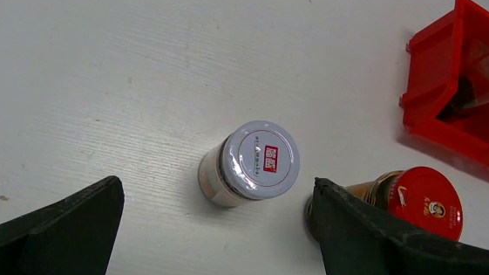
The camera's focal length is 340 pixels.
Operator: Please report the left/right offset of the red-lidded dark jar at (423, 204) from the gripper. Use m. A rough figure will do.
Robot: 0.15 m to the right
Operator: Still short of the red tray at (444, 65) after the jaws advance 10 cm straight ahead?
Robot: yes
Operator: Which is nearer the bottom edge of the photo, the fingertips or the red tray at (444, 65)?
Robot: the fingertips
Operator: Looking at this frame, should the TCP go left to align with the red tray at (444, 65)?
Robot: no
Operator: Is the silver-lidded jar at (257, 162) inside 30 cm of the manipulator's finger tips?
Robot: yes
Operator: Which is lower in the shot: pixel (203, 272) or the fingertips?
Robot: pixel (203, 272)
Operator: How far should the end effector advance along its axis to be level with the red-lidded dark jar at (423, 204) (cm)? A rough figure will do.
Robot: 4 cm
